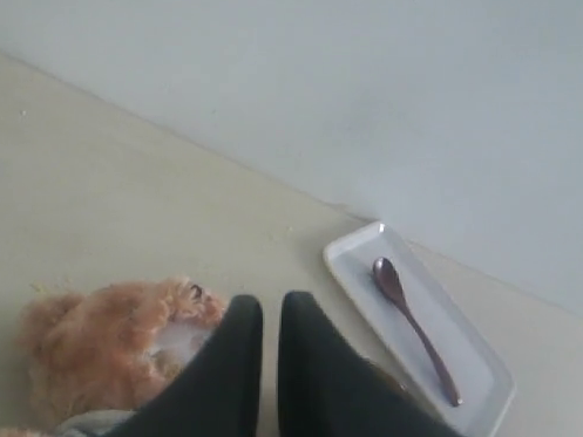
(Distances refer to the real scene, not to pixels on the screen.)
* **point-to-point distance the spot at column 121, row 35–the spot at column 418, row 340:** 47.9 cm
* **the spot at column 263, row 34 distance from viewpoint:** 57.1 cm
* **estimated depth of the spot at column 387, row 352:** 65.1 cm
* **depth at the spot at column 121, row 35:** 55.6 cm
* **proximity winner the spot at column 158, row 96 vs the spot at column 582, row 188:** the spot at column 158, row 96
* **estimated depth of the spot at column 399, row 325:** 70.2 cm
* **the spot at column 418, row 340 z distance from camera:** 70.7 cm
